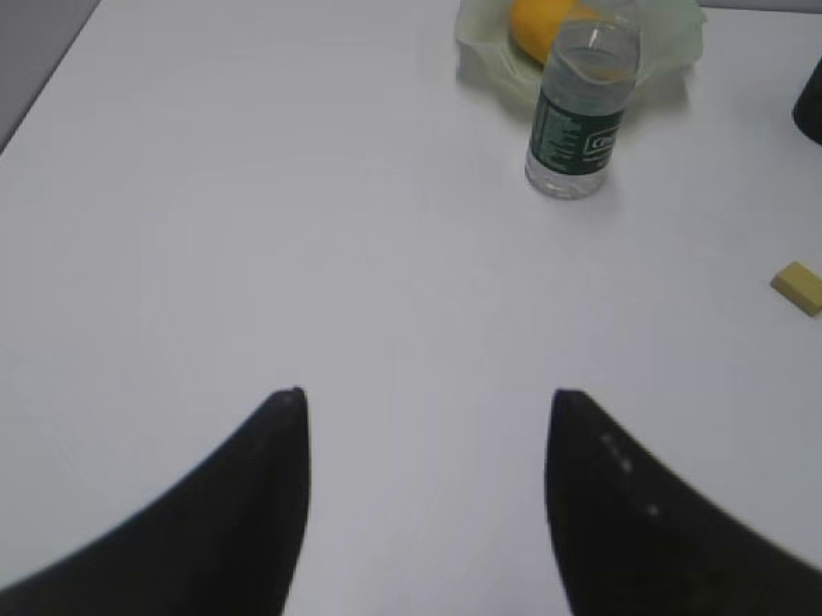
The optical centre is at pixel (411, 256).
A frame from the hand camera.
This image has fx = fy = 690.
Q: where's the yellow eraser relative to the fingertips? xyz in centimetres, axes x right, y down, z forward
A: [24.4, -1.5, 32.4]
